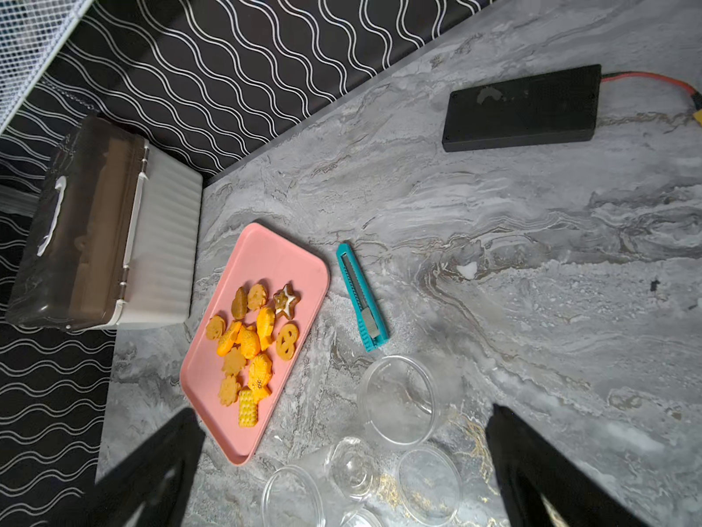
farther item, point 504,483 vs point 654,301: point 654,301
point 26,135 camera range: 542 millimeters
distance from camera to point 16,375: 604 millimeters
depth of point 146,485: 67 millimeters
point 17,300 depth (from camera): 450 millimeters
point 284,332 observed depth: 438 millimeters
point 16,375 → point 146,485 length: 859 millimeters
point 284,332 ↔ point 654,301 distance: 406 millimeters
